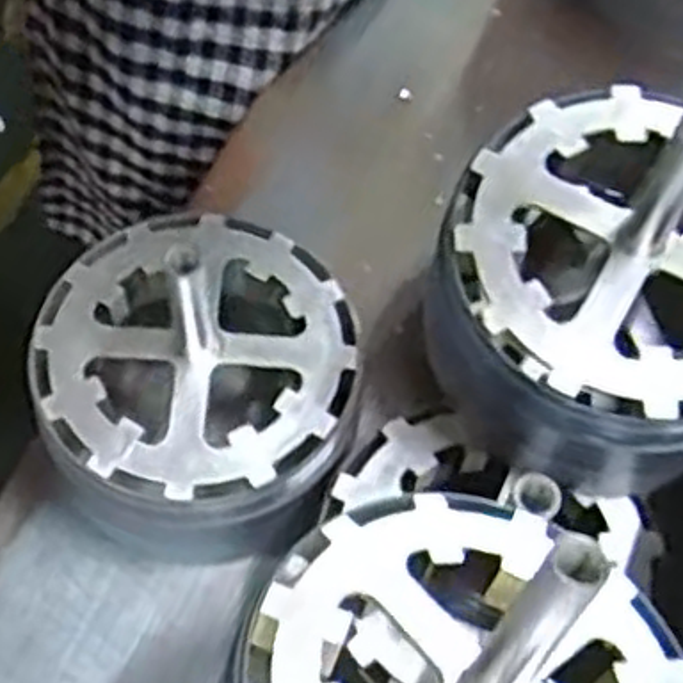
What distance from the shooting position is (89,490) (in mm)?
420

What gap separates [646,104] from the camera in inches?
15.48

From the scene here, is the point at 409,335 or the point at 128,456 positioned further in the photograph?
the point at 409,335

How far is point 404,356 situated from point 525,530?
0.199m

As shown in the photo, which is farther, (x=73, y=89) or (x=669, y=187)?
(x=73, y=89)

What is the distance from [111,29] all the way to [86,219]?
0.227m

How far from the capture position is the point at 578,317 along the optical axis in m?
0.361

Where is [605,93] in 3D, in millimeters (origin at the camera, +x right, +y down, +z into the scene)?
(95, -89, 396)

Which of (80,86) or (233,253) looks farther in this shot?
(80,86)

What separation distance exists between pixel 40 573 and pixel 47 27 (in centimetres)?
30.4

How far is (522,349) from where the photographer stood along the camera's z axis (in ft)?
1.184

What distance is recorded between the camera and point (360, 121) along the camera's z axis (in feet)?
1.946

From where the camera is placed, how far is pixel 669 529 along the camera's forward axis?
404 mm

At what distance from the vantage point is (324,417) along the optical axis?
0.424 m

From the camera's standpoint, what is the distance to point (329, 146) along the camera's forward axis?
59.7 cm

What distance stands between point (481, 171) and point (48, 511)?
241 mm

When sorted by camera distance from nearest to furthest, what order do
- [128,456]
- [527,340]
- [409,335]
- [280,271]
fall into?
[527,340]
[128,456]
[280,271]
[409,335]

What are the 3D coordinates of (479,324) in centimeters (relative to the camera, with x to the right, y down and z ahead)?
(4.6, -0.6, 36.3)

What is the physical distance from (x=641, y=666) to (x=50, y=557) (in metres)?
0.261

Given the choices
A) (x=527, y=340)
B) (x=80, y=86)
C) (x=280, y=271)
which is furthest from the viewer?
(x=80, y=86)

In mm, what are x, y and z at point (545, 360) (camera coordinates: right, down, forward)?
(67, 6, 359)

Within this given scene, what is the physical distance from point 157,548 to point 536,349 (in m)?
0.200

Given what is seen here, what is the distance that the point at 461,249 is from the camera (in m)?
0.374
